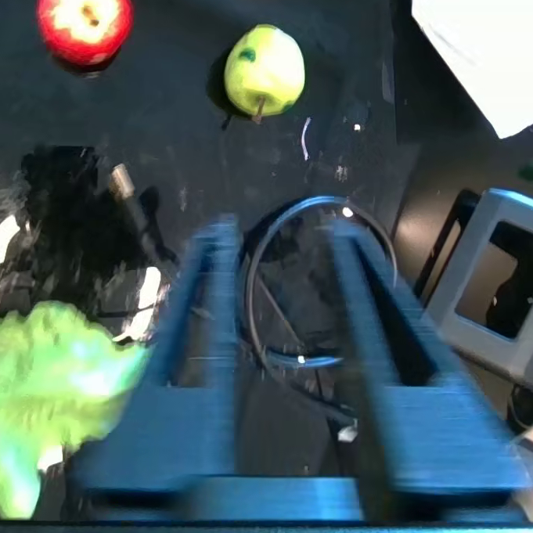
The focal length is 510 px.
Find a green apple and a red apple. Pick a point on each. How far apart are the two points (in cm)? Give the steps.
Green apple: pixel (263, 70), depth: about 21.5 cm
Red apple: pixel (86, 7), depth: about 18.9 cm
Difference in the image plane: about 6.9 cm
Depth difference = 21.5 - 18.9 = 2.6 cm
Distance = sqrt(difference in the image plane^2 + depth difference^2) = sqrt(6.9^2 + 2.6^2) = 7.4 cm
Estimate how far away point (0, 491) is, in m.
0.23
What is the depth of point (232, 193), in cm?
24.9
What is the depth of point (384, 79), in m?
0.27
